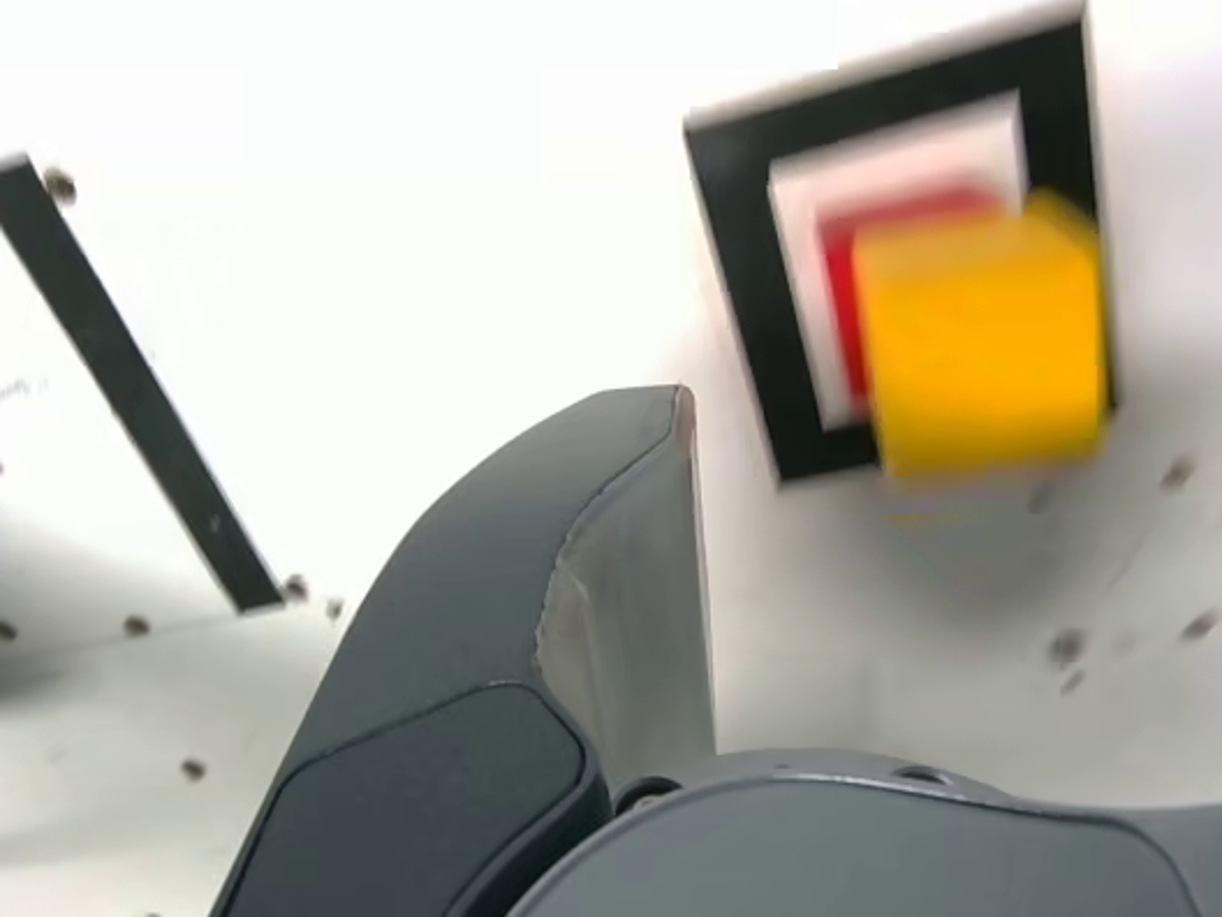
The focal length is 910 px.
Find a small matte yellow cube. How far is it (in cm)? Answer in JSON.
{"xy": [980, 309], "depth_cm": 15.9}
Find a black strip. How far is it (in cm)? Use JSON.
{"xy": [12, 193], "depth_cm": 24.6}
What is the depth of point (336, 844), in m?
0.066
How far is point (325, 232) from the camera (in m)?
0.244
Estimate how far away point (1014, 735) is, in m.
0.304
